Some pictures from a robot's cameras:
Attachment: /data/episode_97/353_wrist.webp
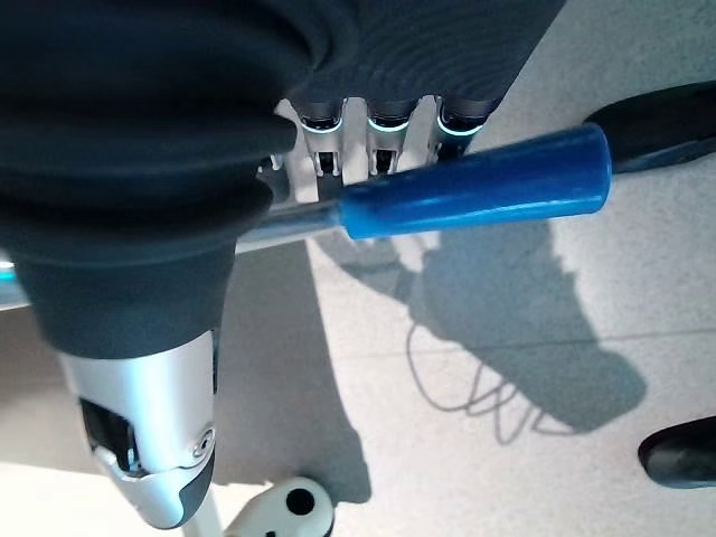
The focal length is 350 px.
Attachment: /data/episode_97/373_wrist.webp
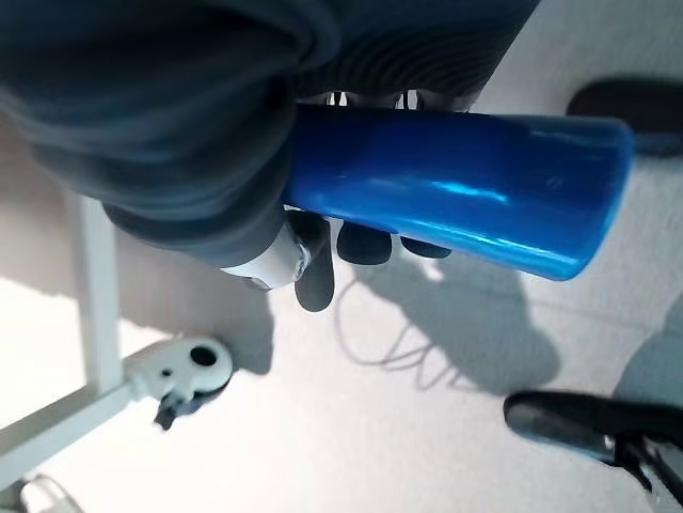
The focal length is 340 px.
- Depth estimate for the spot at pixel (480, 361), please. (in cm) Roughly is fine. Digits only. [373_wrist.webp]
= 43
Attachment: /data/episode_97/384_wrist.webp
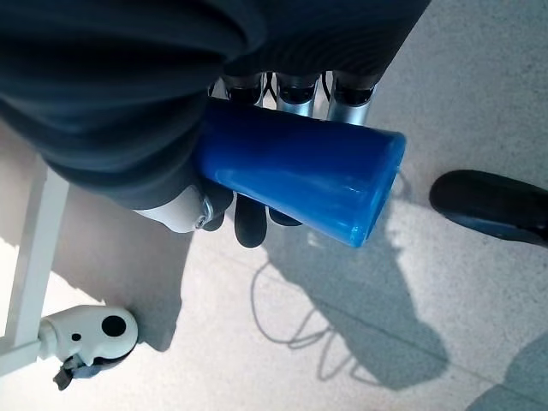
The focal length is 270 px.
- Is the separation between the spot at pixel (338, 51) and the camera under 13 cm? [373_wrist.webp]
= Yes
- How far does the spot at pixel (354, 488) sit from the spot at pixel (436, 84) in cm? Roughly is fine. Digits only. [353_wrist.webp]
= 55
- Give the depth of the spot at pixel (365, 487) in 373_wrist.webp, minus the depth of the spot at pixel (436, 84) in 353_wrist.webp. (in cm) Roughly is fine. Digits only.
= 43
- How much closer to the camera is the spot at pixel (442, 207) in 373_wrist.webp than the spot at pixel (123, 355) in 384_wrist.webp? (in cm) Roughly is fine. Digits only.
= 39
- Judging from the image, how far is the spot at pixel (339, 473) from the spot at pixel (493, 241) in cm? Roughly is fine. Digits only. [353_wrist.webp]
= 39
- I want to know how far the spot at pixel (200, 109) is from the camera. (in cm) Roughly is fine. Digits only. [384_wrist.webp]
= 6
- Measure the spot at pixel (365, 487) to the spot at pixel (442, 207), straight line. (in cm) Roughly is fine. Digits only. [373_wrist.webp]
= 57
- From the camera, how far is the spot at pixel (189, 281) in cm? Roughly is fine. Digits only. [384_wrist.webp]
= 47
